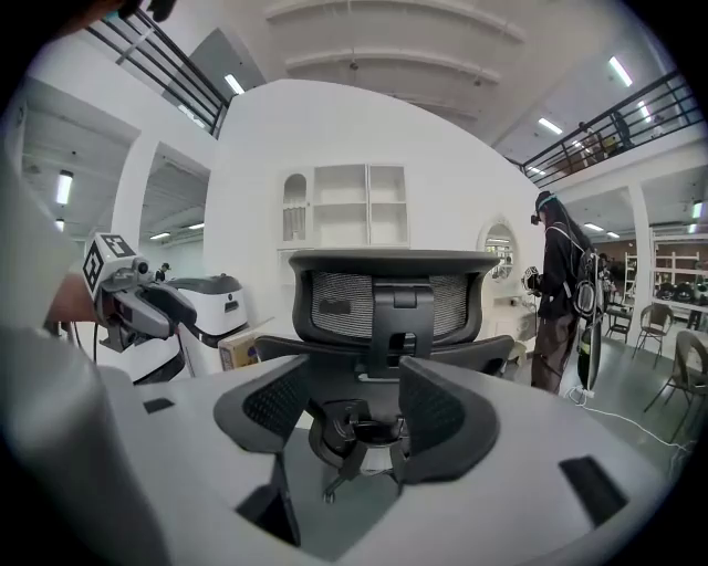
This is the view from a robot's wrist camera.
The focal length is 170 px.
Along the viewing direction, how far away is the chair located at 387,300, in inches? 5.9 in
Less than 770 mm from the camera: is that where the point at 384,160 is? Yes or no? No
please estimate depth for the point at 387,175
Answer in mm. 1230 mm
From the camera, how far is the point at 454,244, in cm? 132.0 cm
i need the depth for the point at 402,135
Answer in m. 1.268 m
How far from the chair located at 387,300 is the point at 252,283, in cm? 159.1 cm
